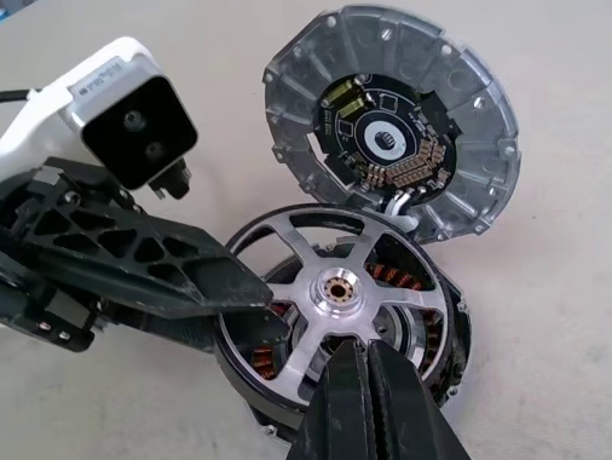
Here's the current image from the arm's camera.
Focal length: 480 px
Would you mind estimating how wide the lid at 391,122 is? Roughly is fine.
Around 8 cm.

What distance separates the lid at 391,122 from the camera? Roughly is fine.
Around 15 cm.

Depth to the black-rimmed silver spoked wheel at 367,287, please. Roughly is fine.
Around 14 cm.

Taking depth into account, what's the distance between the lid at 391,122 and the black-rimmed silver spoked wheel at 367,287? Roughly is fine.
Around 5 cm.

